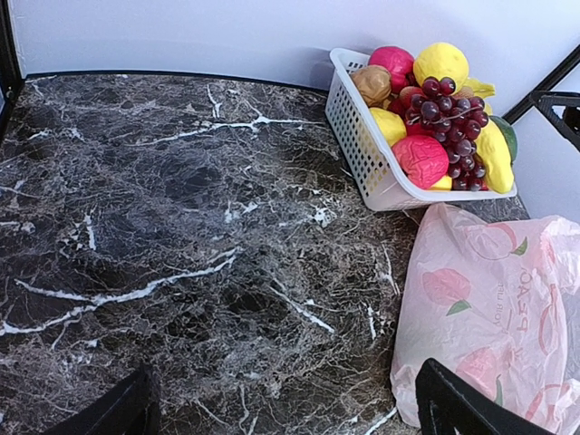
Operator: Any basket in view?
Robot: yes
